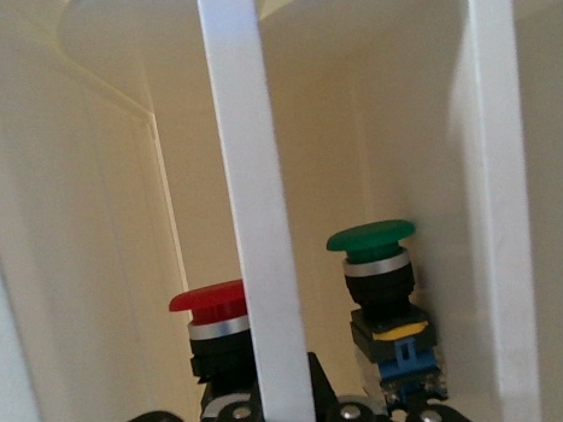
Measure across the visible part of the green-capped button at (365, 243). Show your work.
True size ≈ 3.3 cm
Endpoints: (335, 250), (412, 233)
Size in the image = √((412 − 335)² + (250 − 233)²) = 79 px
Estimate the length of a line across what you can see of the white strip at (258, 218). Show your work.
True size ≈ 1.2 cm
Endpoints: (234, 222), (285, 214)
Size in the image = √((285 − 234)² + (222 − 214)²) = 52 px
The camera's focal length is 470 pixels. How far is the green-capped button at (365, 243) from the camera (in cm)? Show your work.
Distance = focal length × true size ÷ size in the image = 470 × 3.3 ÷ 79 = 19.6 cm
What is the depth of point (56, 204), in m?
0.147
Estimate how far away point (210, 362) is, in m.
0.173
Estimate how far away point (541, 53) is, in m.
0.189
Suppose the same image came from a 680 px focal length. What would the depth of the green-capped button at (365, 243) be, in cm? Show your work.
Distance = focal length × true size ÷ size in the image = 680 × 3.3 ÷ 79 = 28.4 cm
